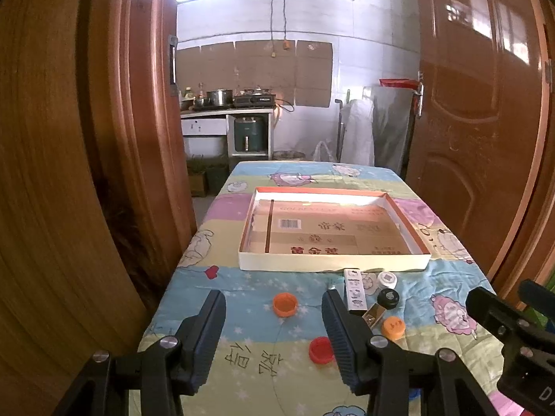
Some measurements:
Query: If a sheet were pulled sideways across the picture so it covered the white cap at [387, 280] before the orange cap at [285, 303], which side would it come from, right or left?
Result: right
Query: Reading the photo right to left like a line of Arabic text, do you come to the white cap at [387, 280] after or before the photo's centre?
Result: before
